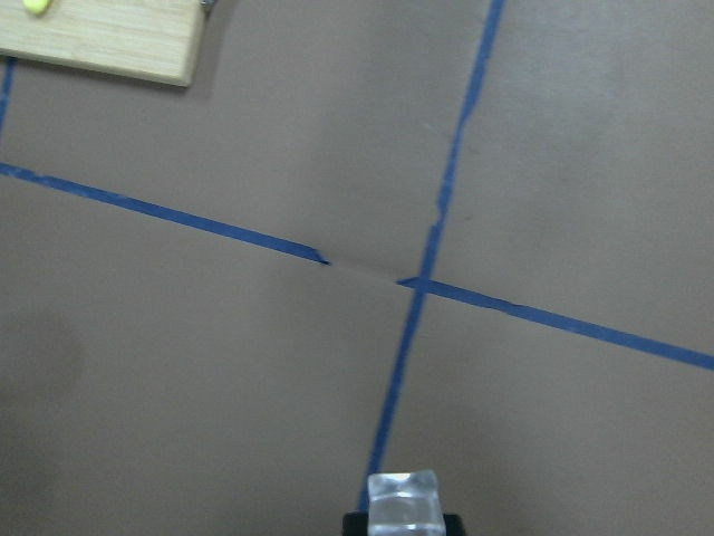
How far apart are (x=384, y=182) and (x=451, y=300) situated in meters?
0.104

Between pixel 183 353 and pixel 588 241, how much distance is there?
32.5cm

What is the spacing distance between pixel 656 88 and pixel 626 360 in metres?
0.195

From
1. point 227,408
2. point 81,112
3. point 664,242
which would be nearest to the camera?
point 664,242

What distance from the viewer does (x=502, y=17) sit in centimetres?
38.7

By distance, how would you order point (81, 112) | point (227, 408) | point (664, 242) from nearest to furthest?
1. point (664, 242)
2. point (227, 408)
3. point (81, 112)

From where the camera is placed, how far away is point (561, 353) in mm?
374

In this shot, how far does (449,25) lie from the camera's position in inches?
15.49

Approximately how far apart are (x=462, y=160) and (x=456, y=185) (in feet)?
0.065

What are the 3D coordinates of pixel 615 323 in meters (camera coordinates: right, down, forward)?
(0.184, 0.041, 0.369)

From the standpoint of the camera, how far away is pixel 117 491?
42.8 cm

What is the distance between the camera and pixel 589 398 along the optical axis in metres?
0.370

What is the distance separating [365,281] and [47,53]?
1.083ft

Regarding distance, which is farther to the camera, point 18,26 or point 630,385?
point 18,26

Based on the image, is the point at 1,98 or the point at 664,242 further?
the point at 1,98

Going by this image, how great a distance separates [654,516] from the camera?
1.185ft

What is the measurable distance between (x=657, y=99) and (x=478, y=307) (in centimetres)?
19.6

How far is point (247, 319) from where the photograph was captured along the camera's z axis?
1.356ft

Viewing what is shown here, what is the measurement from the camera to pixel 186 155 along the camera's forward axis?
0.425 meters

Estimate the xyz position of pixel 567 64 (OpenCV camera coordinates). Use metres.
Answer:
(0.154, -0.149, 0.379)

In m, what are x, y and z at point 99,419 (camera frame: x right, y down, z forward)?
(-0.217, 0.128, 0.432)

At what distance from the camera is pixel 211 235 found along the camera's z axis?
420mm
